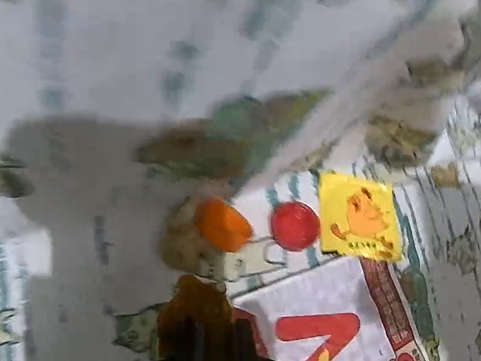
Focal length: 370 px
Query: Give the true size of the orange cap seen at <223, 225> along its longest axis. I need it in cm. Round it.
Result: 3 cm.
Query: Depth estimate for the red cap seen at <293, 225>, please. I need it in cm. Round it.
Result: 22 cm.
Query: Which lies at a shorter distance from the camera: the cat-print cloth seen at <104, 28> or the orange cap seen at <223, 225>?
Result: The cat-print cloth.
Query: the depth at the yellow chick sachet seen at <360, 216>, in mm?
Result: 232 mm.
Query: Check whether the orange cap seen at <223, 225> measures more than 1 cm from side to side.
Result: Yes.
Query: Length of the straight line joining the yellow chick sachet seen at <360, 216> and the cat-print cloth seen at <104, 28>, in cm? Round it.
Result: 21 cm.
